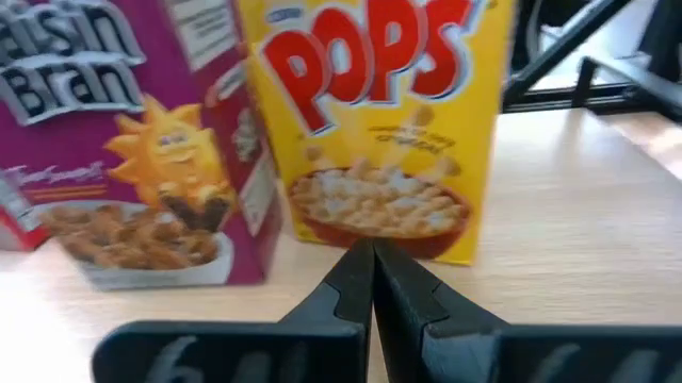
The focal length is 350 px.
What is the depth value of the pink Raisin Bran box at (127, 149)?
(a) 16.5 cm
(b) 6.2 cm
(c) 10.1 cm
(c) 10.1 cm
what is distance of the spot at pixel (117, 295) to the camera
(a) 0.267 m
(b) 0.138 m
(b) 0.138 m
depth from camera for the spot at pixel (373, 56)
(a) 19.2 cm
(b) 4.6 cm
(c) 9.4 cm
(c) 9.4 cm
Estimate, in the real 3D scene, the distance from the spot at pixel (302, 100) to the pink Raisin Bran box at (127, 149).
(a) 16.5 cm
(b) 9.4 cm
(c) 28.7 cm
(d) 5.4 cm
(d) 5.4 cm
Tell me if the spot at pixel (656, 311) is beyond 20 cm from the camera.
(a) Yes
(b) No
(b) No
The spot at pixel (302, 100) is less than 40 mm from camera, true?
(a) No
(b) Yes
(a) No
